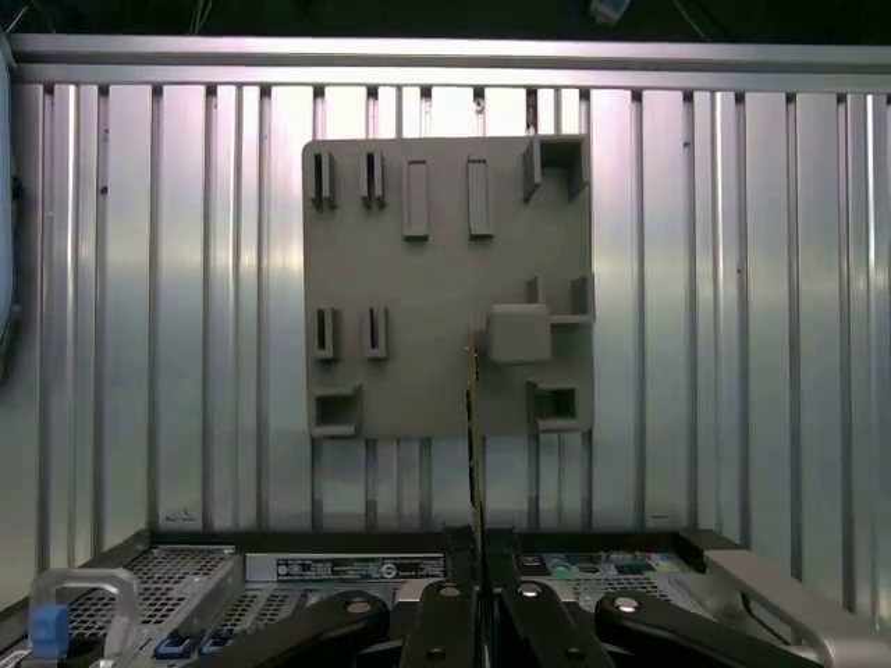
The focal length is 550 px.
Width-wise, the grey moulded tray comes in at 19.9 cm.
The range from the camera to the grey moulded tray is 39.8 cm.
